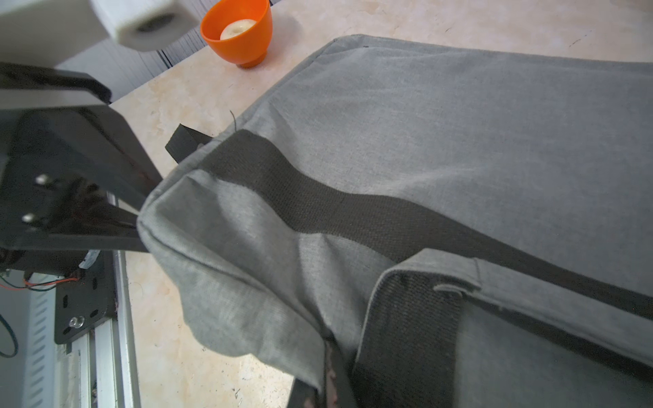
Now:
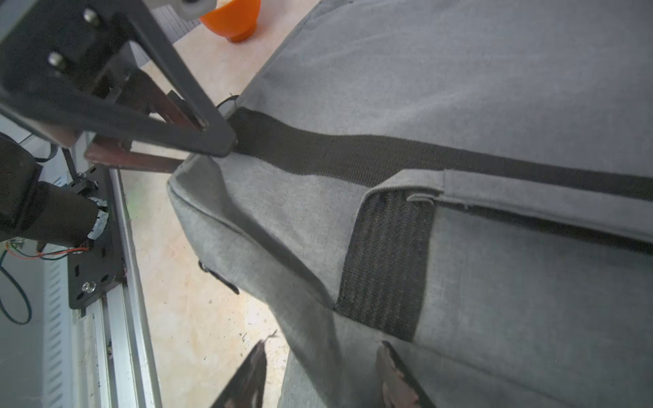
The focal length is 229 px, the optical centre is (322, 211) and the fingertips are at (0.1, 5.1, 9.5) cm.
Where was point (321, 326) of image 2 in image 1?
out of view
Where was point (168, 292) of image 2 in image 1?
[160, 333]
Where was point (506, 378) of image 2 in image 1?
out of view
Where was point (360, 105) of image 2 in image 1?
[373, 162]
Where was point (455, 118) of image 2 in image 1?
[477, 197]
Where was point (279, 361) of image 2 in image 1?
out of view
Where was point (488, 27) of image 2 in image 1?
[503, 99]
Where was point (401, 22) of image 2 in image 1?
[416, 79]
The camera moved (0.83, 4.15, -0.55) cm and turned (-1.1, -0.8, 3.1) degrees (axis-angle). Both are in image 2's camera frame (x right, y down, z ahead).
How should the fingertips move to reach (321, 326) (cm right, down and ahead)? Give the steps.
Match in image 1: out of view, so can't triangulate
Depth ≈ 12.3 cm
Right of the camera ≈ -0.1 cm
Down from the camera ≈ 5.7 cm
From the fingertips = (right, down, depth) - fingertips = (-0.1, 5.7, 12.3) - (0.1, 5.1, 9.5) = (-0.2, 0.6, 2.8) cm
Would closing now pinch that exact spot? no
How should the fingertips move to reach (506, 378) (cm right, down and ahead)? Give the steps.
Match in image 1: out of view, so can't triangulate
Depth ≈ 9.6 cm
Right of the camera ≈ 7.7 cm
Down from the camera ≈ 6.5 cm
From the fingertips = (right, down, depth) - fingertips = (7.7, 6.5, 9.6) - (0.1, 5.1, 9.5) = (7.6, 1.4, 0.1) cm
Would closing now pinch that exact spot? no
